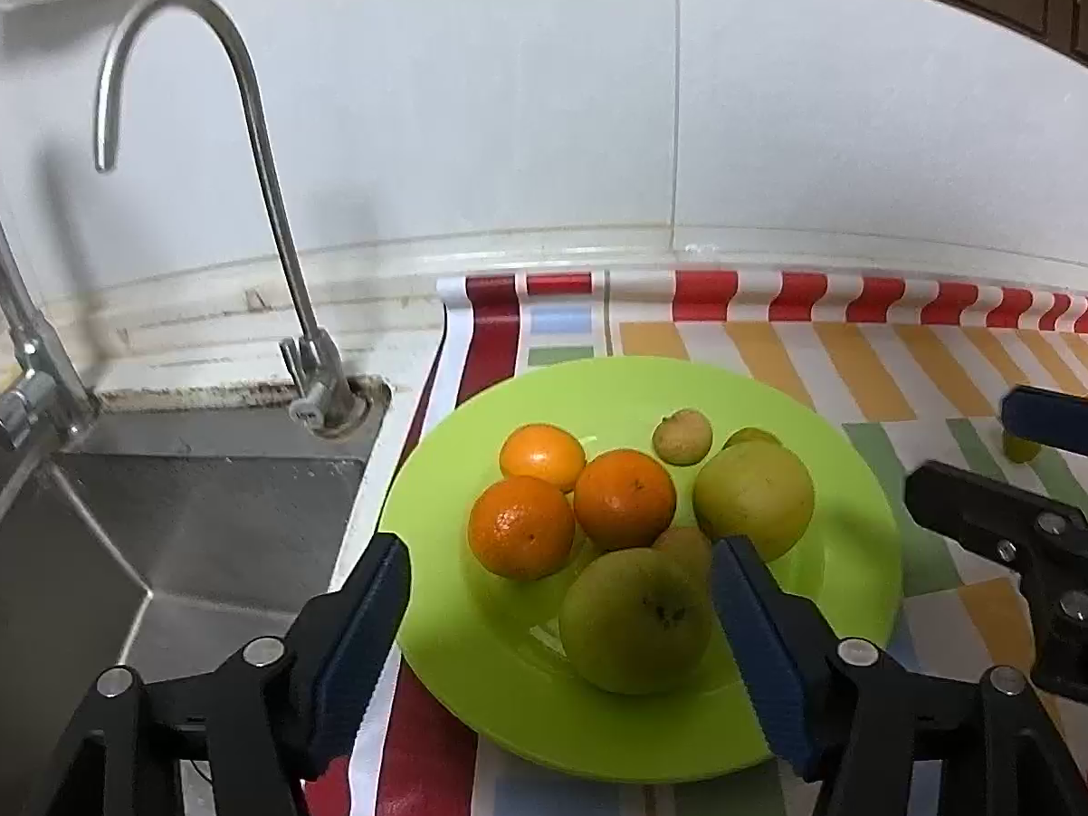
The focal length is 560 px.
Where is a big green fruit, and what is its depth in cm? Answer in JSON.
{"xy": [634, 620], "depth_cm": 15.5}
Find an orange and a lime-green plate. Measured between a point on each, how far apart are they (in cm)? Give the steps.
Orange: pixel (519, 530), depth: about 19.8 cm
Lime-green plate: pixel (478, 637), depth: about 18.6 cm
Gap in the image plane: about 4.1 cm
Depth gap = 19.8 - 18.6 = 1.2 cm
Total distance = sqrt(gap in the image plane^2 + depth gap^2) = sqrt(4.1^2 + 1.2^2) = 4.3 cm
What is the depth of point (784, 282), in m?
0.347
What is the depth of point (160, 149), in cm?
30.1
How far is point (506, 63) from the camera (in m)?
0.287
